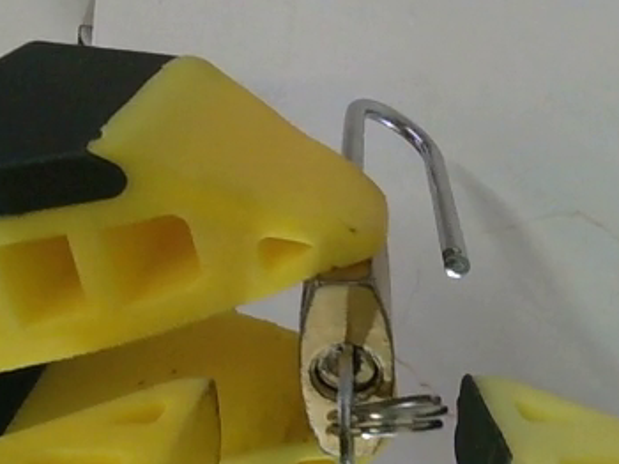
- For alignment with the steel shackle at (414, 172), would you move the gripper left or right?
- Right.
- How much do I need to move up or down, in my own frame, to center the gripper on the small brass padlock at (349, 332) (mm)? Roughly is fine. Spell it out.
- Thirteen millimetres up.
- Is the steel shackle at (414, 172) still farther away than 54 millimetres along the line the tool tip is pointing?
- Yes.
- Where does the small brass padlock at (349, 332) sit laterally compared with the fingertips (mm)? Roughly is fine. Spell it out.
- One millimetre right.
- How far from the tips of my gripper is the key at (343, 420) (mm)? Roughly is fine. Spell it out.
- Two millimetres.
